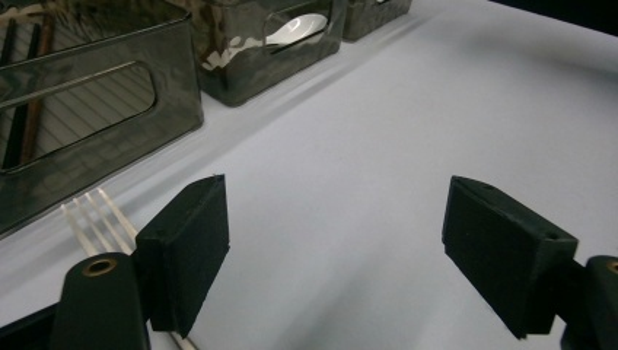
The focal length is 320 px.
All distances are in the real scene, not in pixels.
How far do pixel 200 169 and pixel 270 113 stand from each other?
0.08 meters

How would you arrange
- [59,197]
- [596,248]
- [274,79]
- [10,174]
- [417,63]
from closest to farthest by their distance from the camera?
[10,174], [59,197], [596,248], [274,79], [417,63]

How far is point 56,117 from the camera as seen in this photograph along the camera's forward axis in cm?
21.6

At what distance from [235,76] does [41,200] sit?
0.14m

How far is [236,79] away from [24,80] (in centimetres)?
12.5

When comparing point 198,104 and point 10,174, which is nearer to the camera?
point 10,174

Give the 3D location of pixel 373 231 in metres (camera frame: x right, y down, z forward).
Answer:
(0.038, 0.033, 0.185)

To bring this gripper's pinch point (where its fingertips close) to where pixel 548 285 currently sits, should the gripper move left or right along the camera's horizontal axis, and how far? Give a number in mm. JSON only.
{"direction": "right", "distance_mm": 41}

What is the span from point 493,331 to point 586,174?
168 mm

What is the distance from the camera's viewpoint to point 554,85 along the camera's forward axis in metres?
0.33

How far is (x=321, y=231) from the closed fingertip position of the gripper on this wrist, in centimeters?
7.2

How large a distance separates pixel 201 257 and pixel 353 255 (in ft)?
0.36

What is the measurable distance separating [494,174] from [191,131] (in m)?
0.22

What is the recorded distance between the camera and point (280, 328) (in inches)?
5.66

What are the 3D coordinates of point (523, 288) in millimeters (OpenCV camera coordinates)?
(47, 25, 69)

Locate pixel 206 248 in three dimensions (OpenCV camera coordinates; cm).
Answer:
(-2.7, 1.9, 8.3)

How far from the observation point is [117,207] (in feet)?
0.57

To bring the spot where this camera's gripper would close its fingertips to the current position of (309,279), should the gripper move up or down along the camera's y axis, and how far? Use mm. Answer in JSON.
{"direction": "down", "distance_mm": 46}

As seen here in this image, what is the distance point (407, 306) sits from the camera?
15.7 centimetres

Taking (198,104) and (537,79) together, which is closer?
(198,104)

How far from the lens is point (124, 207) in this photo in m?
0.18

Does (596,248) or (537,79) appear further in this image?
(537,79)

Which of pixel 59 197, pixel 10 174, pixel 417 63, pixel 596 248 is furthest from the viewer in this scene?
pixel 417 63

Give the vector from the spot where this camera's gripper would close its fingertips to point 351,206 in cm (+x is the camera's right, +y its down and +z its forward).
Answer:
(1.7, 1.2, 8.2)

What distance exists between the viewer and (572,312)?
0.209ft

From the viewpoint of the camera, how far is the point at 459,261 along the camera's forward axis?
0.09 m

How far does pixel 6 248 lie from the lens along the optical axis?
0.15 meters
